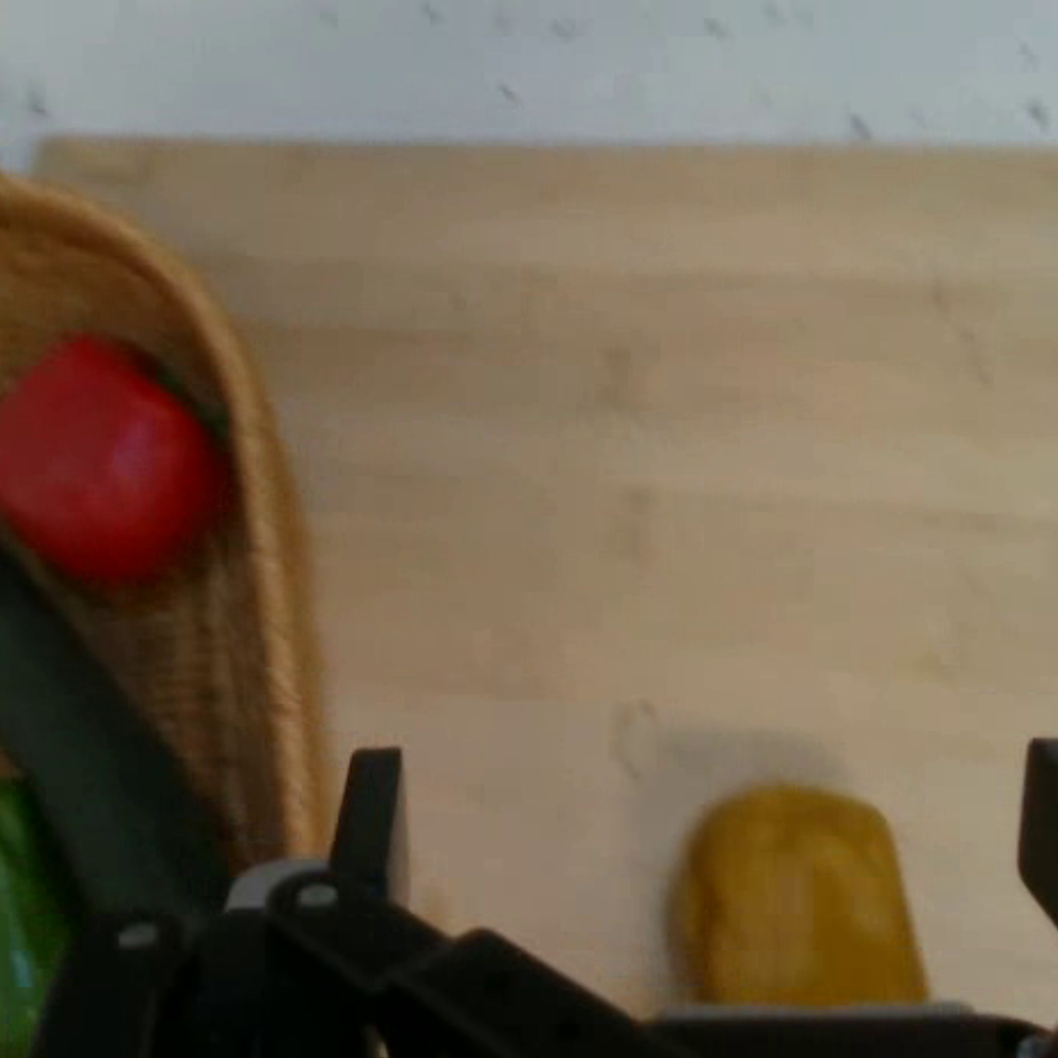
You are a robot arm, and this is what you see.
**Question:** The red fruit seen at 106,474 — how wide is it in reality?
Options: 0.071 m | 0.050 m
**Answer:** 0.071 m

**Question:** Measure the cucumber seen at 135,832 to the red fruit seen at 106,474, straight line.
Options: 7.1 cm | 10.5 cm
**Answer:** 10.5 cm

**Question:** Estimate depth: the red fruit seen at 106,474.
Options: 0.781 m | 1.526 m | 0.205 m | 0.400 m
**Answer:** 0.400 m

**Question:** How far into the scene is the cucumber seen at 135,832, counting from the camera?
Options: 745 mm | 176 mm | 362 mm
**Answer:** 362 mm

